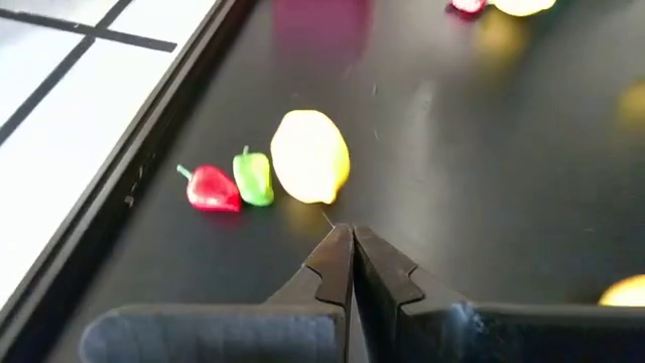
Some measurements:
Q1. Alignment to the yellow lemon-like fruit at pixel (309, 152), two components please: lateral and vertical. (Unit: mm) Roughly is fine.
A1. Needs 20 mm to the left and 4 mm up to point at the yellow lemon-like fruit at pixel (309, 152).

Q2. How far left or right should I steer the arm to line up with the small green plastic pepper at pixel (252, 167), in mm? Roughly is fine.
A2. Best guess: 60 mm to the left.

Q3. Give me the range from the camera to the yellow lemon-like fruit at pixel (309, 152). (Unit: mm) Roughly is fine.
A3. I'd say 205 mm.

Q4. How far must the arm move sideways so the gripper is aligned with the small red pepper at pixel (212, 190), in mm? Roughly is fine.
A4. 87 mm to the left.

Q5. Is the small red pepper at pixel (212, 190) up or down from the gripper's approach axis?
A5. In the gripper frame, the vertical direction toward the small red pepper at pixel (212, 190) is down.

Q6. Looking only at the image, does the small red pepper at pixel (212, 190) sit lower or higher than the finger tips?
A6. The small red pepper at pixel (212, 190) is higher in the image.

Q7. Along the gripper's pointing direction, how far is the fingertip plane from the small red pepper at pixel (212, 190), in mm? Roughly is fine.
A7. Approx. 109 mm.

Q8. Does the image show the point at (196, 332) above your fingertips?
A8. No.

